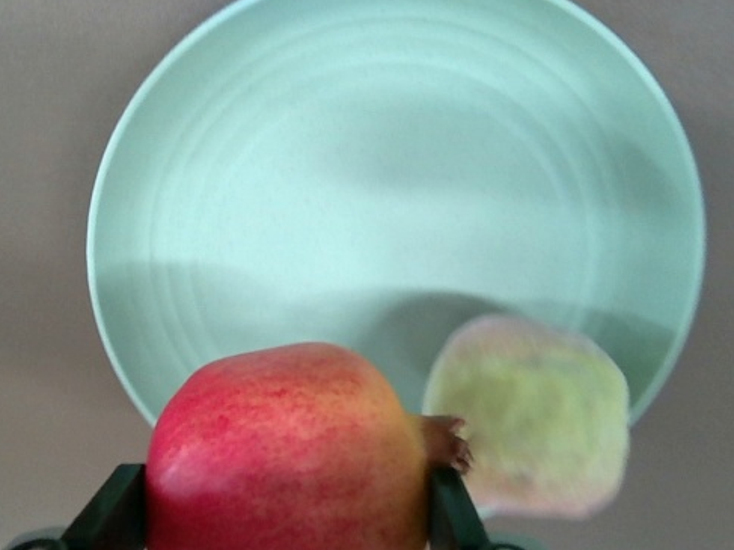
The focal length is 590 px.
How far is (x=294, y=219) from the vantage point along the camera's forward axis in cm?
23.1

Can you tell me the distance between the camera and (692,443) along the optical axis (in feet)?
0.912

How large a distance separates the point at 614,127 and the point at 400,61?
8.1 cm

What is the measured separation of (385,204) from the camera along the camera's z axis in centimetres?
23.1

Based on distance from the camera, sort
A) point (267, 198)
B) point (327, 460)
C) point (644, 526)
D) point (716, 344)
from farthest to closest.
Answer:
point (644, 526) > point (716, 344) > point (267, 198) > point (327, 460)

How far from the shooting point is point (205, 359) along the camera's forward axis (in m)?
0.249

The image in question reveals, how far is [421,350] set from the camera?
254 millimetres

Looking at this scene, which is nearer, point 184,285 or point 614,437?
point 614,437

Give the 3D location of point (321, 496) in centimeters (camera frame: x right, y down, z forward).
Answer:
(-1.0, 4.7, 12.3)

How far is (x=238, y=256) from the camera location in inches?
9.28

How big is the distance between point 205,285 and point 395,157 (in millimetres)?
93

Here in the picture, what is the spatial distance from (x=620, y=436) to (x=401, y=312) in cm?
9.3

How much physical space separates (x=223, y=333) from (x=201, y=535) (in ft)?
0.431

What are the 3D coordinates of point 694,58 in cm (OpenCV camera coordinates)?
(11.8, -7.9, 21.7)

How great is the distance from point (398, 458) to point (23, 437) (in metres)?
0.223

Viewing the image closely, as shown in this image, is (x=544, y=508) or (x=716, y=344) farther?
(x=716, y=344)

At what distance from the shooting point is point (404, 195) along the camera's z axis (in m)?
0.229

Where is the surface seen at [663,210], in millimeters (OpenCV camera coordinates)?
(109, -24, 220)

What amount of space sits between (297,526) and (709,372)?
0.719 ft

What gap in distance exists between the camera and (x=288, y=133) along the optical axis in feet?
0.717

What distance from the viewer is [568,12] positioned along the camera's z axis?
0.631 ft

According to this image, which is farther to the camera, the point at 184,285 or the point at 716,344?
the point at 716,344

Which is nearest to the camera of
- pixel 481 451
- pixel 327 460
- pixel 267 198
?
pixel 327 460
